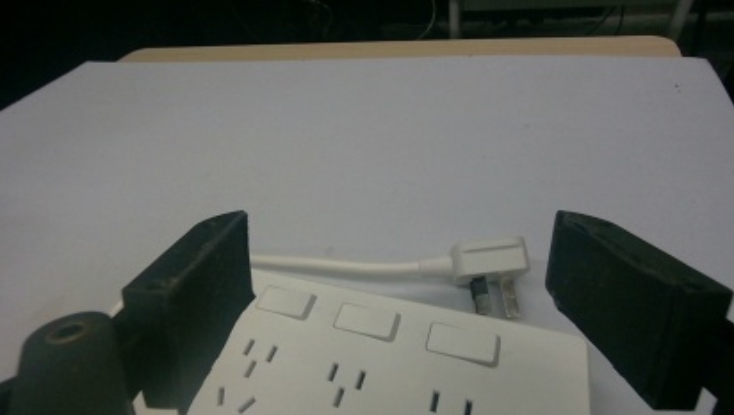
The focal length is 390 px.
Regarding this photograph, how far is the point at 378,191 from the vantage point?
0.287 metres

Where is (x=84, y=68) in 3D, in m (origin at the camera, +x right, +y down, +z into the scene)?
(-0.461, -0.227, 0.623)

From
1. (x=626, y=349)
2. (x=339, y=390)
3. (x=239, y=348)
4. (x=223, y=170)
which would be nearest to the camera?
(x=626, y=349)

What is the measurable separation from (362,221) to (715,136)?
0.840ft

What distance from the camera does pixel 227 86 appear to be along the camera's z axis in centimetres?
47.4

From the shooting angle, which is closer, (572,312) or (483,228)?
(572,312)

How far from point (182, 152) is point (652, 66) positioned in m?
0.447

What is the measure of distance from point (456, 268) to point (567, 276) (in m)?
0.104

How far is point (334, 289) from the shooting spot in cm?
19.9

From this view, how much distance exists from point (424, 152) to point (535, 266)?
0.130m

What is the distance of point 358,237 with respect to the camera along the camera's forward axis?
0.841 feet

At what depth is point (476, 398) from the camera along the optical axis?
0.153 m

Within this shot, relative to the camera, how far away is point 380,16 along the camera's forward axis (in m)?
1.419

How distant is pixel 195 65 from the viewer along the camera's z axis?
21.81 inches

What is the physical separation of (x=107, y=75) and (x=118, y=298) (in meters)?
0.481

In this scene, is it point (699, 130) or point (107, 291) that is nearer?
point (107, 291)

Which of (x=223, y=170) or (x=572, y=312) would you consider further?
(x=223, y=170)

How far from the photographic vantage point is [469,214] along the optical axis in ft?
0.841

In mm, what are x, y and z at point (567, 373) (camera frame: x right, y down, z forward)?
(80, 67, 155)

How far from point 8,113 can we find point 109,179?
321 millimetres

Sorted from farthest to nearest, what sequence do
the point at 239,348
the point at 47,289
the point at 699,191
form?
the point at 47,289, the point at 699,191, the point at 239,348

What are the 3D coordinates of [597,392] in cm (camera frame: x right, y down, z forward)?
(10.1, 8.2, 17.0)

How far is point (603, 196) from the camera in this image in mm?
249
